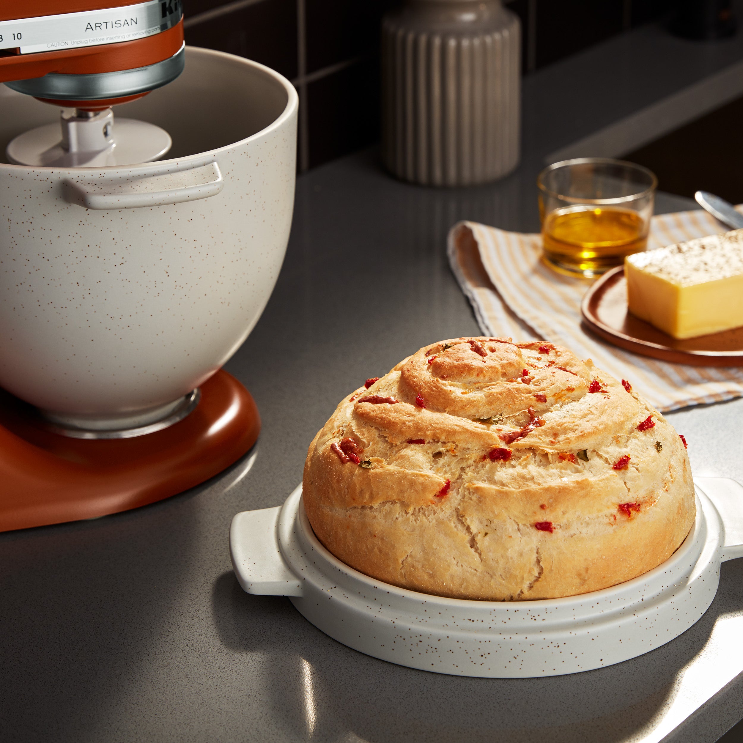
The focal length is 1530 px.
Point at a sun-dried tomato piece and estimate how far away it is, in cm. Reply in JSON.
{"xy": [525, 429], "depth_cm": 81.7}
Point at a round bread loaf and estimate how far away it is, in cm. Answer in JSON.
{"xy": [498, 474], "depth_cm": 79.9}
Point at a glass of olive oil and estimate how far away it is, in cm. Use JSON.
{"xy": [594, 214], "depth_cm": 122.3}
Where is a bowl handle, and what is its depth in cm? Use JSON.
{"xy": [146, 188], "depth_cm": 84.0}
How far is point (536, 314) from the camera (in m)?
1.14
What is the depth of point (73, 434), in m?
0.95
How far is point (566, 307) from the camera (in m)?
1.16
